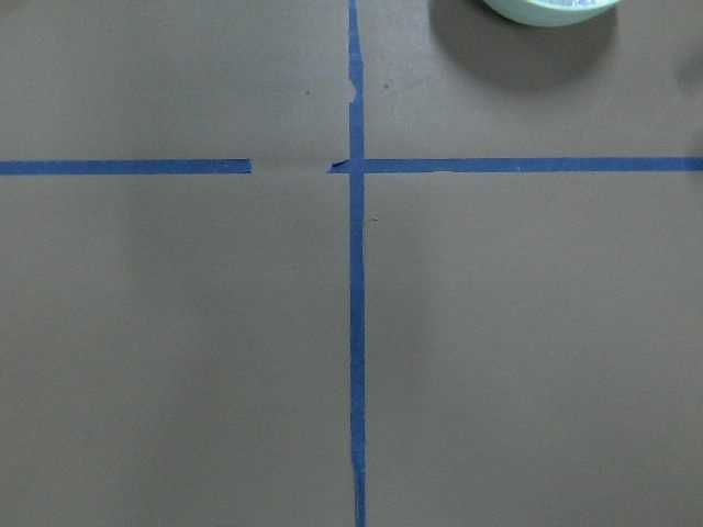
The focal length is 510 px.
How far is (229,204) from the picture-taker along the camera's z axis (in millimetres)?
342

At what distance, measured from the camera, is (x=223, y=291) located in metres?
0.337

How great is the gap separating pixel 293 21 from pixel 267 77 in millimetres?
45

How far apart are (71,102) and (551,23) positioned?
0.323 metres

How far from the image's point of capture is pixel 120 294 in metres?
0.335

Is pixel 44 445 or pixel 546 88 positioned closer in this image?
pixel 44 445

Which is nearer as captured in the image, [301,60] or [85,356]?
[85,356]

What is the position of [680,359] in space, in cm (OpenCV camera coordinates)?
(22.2, 6.6, 34.3)

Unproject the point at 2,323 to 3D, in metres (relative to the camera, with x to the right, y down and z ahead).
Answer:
(-0.229, 0.040, 0.331)

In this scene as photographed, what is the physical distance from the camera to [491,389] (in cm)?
33.7

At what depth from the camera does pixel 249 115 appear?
348 mm

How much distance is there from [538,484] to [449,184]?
8.15 inches

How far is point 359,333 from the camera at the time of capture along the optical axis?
33.8 cm

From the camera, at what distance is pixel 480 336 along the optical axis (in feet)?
1.115

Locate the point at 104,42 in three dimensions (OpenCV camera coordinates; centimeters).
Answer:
(-17.1, -15.2, 35.0)

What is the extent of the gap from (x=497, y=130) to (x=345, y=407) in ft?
0.708

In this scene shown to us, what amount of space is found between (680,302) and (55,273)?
42.1 centimetres

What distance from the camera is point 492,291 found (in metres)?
0.343

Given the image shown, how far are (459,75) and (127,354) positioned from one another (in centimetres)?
29.4

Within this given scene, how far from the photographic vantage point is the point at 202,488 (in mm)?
325
